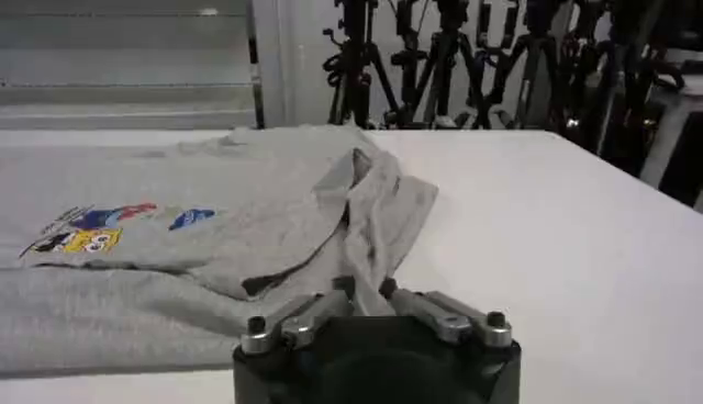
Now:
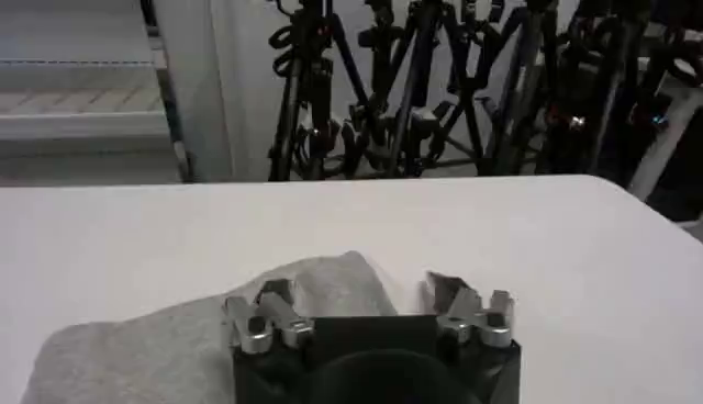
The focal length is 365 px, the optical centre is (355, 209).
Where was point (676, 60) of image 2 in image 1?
[657, 72]
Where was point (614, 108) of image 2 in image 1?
[612, 114]
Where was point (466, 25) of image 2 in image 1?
[481, 51]
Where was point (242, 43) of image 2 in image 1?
[299, 67]
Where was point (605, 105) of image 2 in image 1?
[603, 112]
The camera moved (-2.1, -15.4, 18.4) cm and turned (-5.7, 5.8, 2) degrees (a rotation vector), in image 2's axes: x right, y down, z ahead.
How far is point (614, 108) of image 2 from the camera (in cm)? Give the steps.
In image 1: (612, 114)
Lens distortion: small
Corrected for the turn = (612, 114) rotated by (5.7, -5.8, -2) degrees = (563, 73)
Parallax in x = 563 - 614 = -51 px
Pixels from centre = 563 - 355 = 208 px
Depth = (focal length · move right - pixels from centre · move ahead) / parallax = (365 · (-2.1) - 208 · 18.4) / (-51) = (-766.5 - 3827.2) / (-51) = -4593.7 / (-51) = 90.1 cm
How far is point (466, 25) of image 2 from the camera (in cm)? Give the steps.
In image 1: (481, 51)
Lens distortion: small
Corrected for the turn = (481, 51) rotated by (5.7, -5.8, -2) degrees = (440, 7)
Parallax in x = 440 - 466 = -26 px
Pixels from centre = 440 - 355 = 85 px
Depth = (focal length · move right - pixels from centre · move ahead) / parallax = (365 · (-2.1) - 85 · 18.4) / (-26) = (-766.5 - 1564) / (-26) = -2330.5 / (-26) = 89.6 cm
